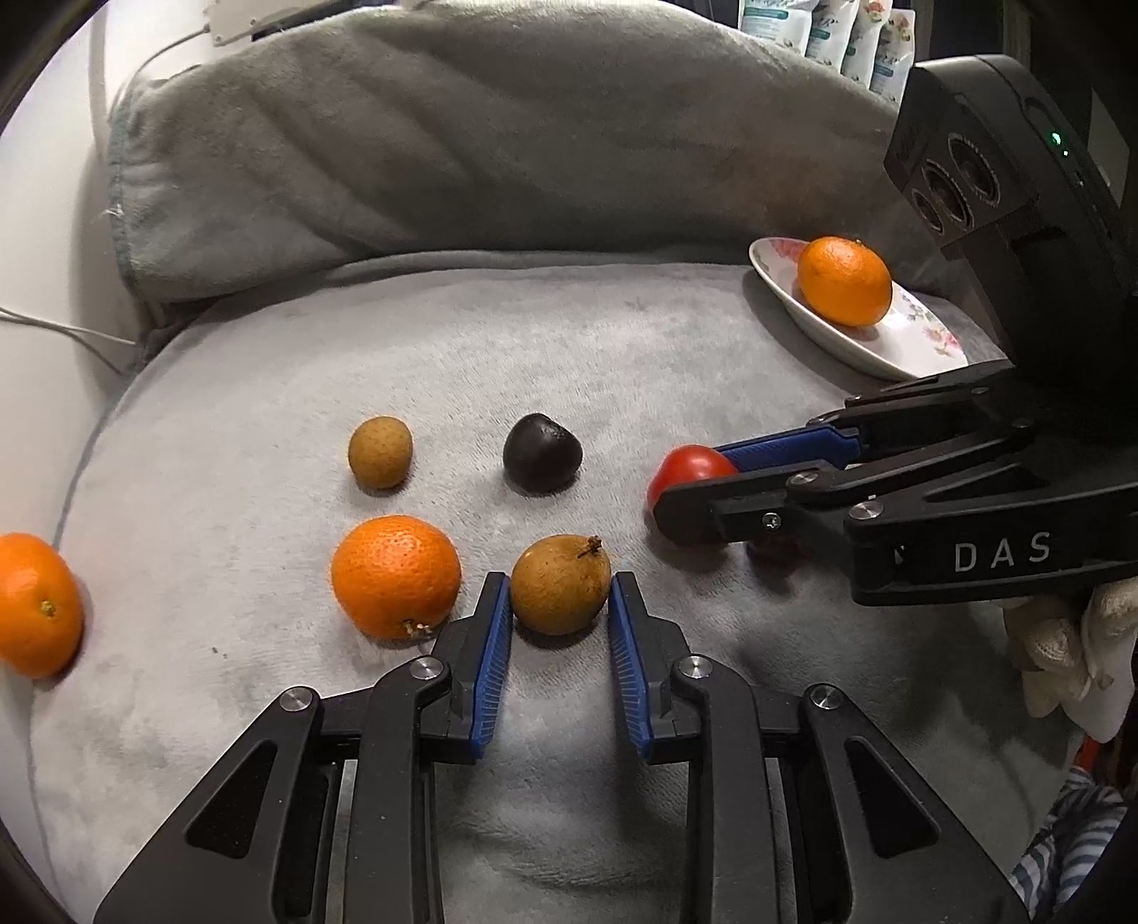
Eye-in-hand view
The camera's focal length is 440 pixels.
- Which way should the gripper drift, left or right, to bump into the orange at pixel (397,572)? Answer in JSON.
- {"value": "left"}
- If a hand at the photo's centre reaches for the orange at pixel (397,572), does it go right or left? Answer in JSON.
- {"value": "left"}
